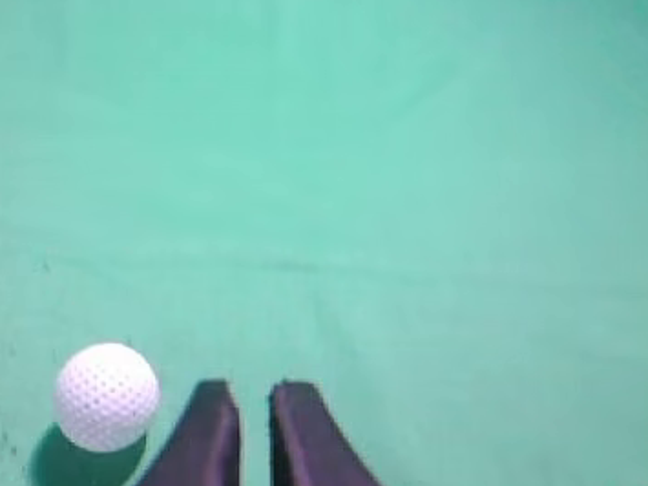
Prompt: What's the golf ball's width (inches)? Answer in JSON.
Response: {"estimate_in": 1.5}

